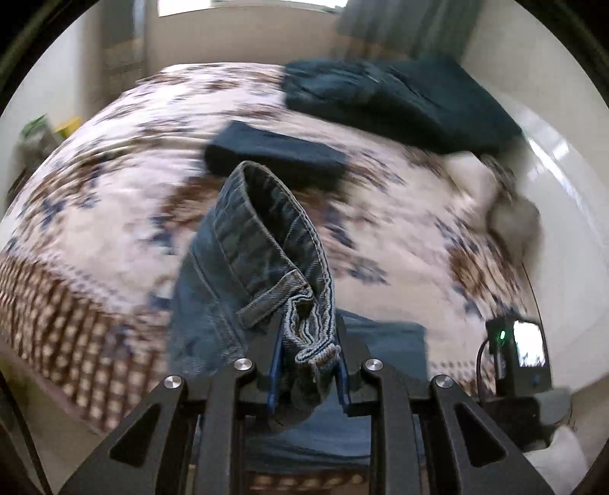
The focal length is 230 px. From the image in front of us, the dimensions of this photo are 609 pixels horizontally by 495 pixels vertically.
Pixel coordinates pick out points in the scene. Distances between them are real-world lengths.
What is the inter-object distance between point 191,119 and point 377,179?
1.749 feet

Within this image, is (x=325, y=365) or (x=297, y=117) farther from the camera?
(x=297, y=117)

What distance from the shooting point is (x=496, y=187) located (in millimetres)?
471

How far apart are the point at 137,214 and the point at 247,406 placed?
1.346 feet

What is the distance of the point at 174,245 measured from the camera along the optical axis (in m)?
0.324

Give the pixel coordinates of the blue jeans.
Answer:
(263,248)

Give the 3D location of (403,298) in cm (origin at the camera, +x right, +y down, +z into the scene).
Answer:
(15.8, 6.6, 35.3)

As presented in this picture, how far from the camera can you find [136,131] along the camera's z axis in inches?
18.02

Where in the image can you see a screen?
[522,354]

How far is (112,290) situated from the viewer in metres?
0.263

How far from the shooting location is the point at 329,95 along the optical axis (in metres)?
0.637

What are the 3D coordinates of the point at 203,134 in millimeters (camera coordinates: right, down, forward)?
(-254, -305, 483)

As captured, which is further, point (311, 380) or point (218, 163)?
point (218, 163)

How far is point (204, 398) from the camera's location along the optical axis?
66 millimetres

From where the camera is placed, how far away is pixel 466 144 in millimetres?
689

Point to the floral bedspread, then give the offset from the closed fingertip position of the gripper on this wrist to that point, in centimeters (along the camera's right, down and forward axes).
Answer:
(114,183), offset (-41.1, -19.4, 22.9)

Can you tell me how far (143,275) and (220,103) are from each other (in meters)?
0.617

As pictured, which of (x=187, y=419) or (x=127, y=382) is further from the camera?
(x=127, y=382)

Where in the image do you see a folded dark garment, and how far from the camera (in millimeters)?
(274, 152), 406 millimeters

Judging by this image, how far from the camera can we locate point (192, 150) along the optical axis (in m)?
0.444

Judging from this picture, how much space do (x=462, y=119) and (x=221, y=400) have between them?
3.605 feet
